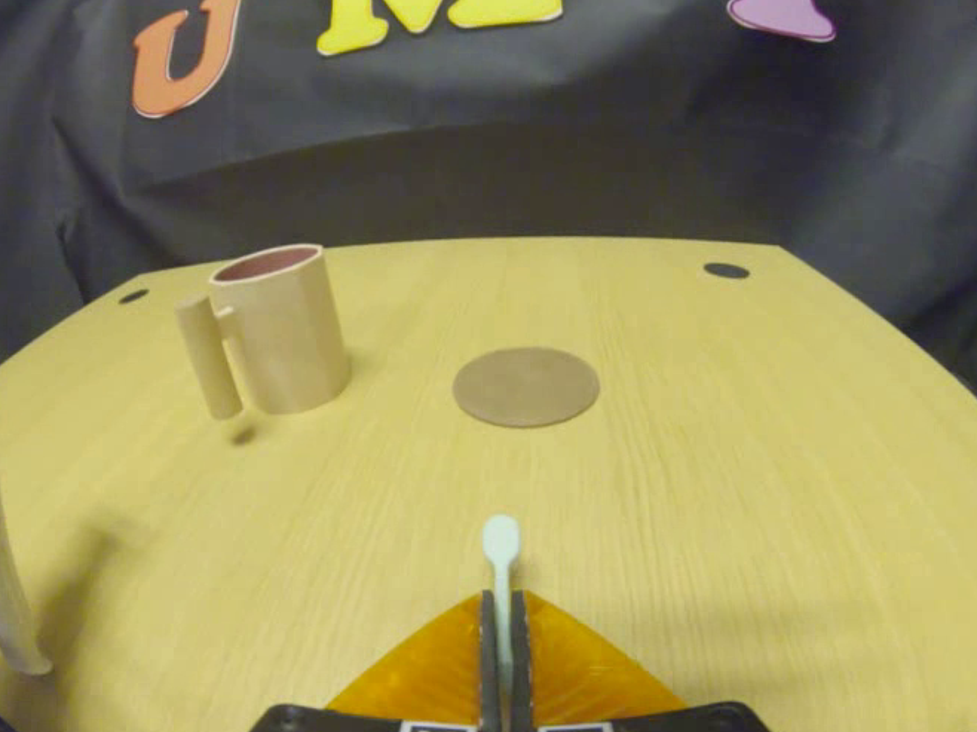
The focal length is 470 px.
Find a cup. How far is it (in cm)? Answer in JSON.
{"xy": [265, 309], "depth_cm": 22.4}
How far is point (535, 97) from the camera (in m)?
0.485
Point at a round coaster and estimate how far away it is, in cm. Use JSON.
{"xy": [523, 386], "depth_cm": 28.0}
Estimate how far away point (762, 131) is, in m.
0.450
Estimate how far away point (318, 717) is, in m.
0.063
